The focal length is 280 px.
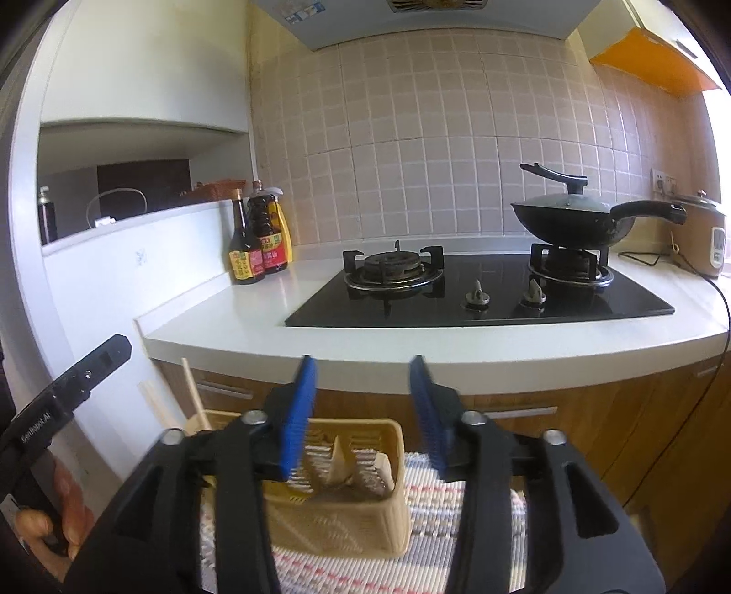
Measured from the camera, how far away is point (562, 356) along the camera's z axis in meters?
0.268

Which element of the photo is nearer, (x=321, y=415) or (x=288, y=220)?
(x=321, y=415)

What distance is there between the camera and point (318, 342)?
1.268ft

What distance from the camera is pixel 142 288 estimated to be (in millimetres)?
476

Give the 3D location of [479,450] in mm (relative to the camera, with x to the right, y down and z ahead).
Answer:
(31, 41, 63)

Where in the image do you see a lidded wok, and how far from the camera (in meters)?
(571, 222), 0.392 meters

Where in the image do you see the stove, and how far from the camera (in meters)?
(480, 293), 0.408 meters

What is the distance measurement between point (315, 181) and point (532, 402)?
2.767 ft

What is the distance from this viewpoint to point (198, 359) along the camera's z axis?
42.2 cm

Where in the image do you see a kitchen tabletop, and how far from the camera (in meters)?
[256,315], 0.508 meters

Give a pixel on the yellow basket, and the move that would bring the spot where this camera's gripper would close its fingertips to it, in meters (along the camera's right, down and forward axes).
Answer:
(347, 517), offset (-0.011, 0.099, 0.006)

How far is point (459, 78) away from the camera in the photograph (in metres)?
0.621

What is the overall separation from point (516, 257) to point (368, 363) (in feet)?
1.810

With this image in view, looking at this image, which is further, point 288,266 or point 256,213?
point 288,266

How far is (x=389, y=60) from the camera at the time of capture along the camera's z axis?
2.116 feet

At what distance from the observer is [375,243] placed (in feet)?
2.851

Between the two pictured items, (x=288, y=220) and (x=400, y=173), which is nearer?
(x=400, y=173)

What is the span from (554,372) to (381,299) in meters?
0.317

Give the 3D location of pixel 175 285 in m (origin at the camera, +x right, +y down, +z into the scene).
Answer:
(-0.460, -0.030, 0.572)

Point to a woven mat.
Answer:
(457, 485)

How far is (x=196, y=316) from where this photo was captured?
0.545 m

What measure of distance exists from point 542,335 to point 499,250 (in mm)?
517
